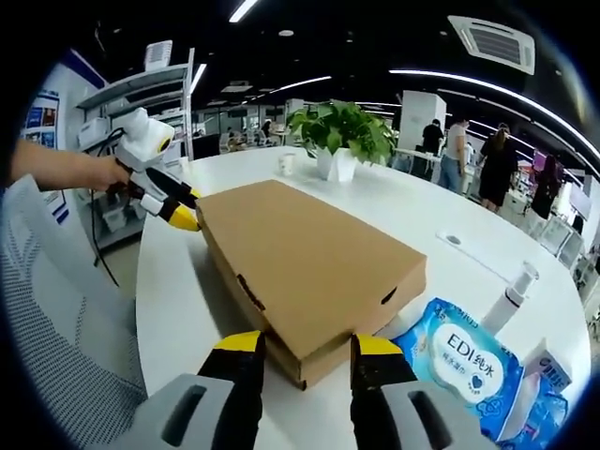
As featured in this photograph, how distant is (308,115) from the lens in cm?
57.6

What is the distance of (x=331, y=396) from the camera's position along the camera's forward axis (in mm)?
141

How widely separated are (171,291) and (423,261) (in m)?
0.32

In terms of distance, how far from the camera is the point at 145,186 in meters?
0.19

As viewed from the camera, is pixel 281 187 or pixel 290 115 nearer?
pixel 281 187

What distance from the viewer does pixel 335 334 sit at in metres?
0.10

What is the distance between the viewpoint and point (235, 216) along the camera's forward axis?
0.712ft

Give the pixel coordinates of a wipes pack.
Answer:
(460, 361)

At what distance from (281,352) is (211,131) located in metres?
7.10

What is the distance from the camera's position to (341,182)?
0.69m

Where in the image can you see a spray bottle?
[511,298]

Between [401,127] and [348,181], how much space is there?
5.41 meters

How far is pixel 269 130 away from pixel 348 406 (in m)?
6.43

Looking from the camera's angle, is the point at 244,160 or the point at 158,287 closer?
the point at 158,287

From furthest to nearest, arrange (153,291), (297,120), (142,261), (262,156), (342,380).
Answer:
(262,156) > (297,120) > (142,261) > (153,291) > (342,380)

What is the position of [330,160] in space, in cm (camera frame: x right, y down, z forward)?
(8.0, -27.8, 63.7)

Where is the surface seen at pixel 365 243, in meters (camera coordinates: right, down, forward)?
(0.052, 0.001, 0.174)

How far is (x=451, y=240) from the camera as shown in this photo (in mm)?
382

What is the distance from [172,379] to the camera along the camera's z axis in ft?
0.43
